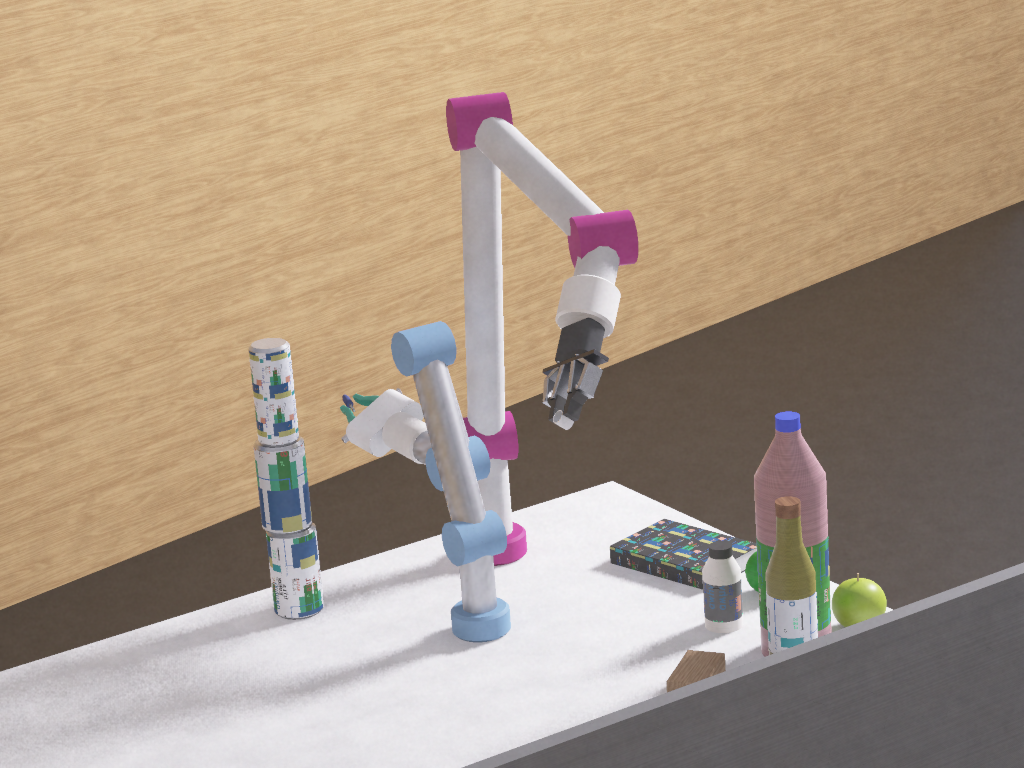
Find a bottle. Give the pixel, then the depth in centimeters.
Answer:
(790, 582), 318.9 centimeters

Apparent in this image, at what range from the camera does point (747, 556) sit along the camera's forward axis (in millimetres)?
3579

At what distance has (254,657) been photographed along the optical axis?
3427 mm

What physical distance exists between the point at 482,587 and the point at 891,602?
2367mm

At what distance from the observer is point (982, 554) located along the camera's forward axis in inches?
229.20

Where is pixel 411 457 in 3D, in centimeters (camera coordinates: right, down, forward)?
(-13.1, 9.6, 348.9)

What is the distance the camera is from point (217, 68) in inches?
238.72

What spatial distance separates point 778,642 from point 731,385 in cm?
378.1

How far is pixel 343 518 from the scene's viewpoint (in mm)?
6287

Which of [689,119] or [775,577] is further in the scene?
[689,119]

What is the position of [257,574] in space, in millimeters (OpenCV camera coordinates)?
(-572, 428, 6002)

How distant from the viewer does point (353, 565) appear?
369.2cm

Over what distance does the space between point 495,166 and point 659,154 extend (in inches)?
150.68

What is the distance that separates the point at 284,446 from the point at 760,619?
0.65m

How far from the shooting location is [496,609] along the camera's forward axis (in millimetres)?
3430

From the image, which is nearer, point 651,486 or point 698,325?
point 651,486

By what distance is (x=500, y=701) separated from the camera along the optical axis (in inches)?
128.13

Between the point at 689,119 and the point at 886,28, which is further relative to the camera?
the point at 886,28
